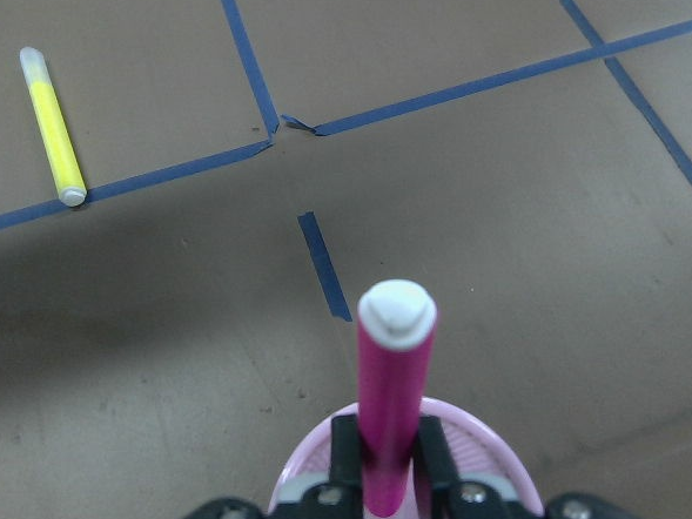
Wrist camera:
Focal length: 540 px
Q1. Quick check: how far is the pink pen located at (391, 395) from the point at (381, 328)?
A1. 2.2 cm

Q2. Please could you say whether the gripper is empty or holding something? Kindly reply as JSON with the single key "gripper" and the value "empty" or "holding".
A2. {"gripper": "holding"}

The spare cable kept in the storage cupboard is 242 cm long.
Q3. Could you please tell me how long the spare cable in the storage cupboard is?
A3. The spare cable is 242 cm long.

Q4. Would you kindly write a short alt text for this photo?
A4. A pink marker-like object held over a pink dish on a taped surface.

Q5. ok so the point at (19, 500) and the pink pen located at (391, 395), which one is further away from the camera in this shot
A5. the point at (19, 500)

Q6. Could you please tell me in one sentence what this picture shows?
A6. A gripper holds a pink marker-like object with a white end above a round pink dish, while a yellow one lies on a brownish surface marked with blue tape.

